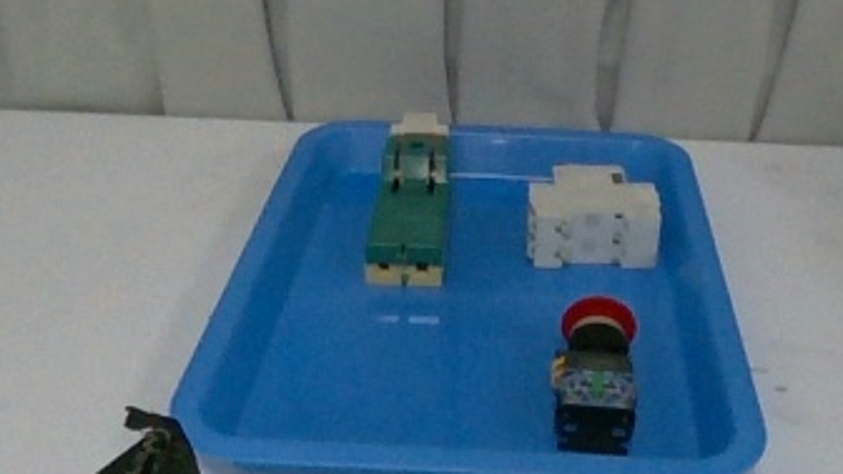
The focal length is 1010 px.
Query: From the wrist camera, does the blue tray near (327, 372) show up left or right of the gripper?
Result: left
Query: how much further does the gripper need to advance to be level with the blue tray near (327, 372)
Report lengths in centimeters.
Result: 33.0
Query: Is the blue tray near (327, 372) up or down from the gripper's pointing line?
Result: down
